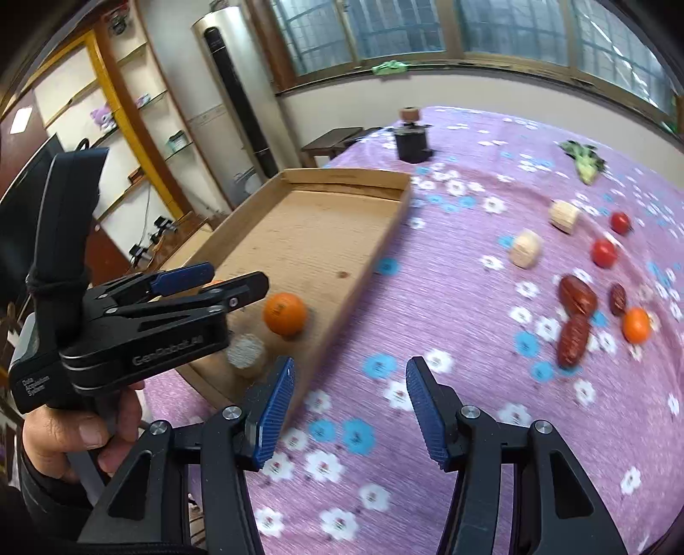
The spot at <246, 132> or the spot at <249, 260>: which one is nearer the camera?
Pretty sure it's the spot at <249, 260>.
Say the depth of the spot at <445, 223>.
Roughly 27.1 cm from the viewpoint.
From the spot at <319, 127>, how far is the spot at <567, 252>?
194.2 cm
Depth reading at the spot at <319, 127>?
Somewhere near 166.6 cm.
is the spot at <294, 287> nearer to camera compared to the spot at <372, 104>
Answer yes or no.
Yes
